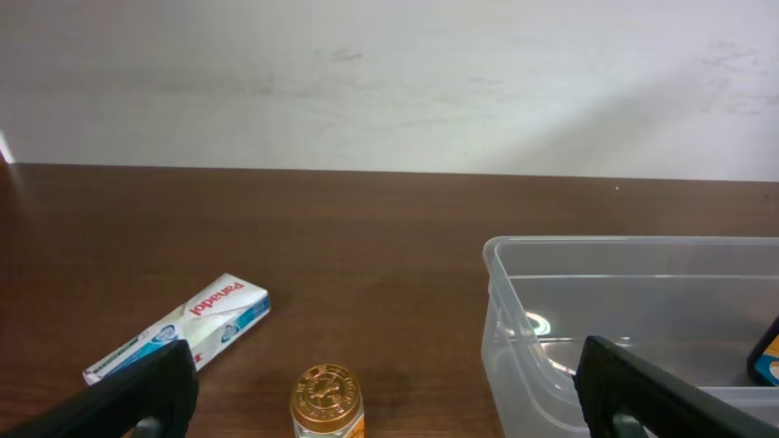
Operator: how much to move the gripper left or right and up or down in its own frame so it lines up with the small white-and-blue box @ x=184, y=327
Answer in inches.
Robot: The sideways and vertical offset from the gripper's axis to the small white-and-blue box @ x=184, y=327 is 6.0 inches to the left and 5.0 inches down.
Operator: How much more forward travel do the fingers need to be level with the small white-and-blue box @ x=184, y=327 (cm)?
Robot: Roughly 15.3 centimetres.
